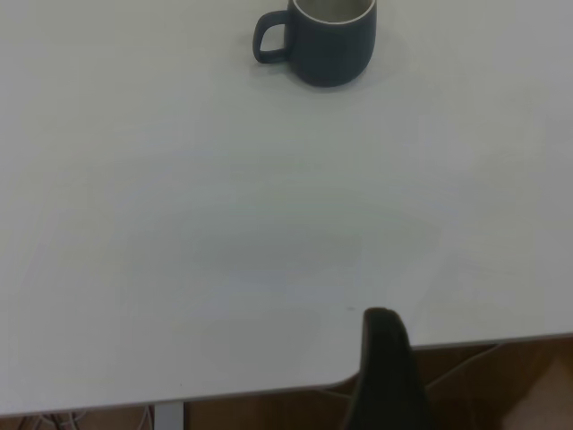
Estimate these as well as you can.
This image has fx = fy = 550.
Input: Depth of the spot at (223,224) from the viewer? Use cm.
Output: 50.3 cm
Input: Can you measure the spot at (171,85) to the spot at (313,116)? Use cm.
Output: 15.0 cm
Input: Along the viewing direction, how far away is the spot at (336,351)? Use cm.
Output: 45.8 cm
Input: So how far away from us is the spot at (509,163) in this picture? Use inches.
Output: 21.1 in
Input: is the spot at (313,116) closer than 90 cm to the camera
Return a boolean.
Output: True
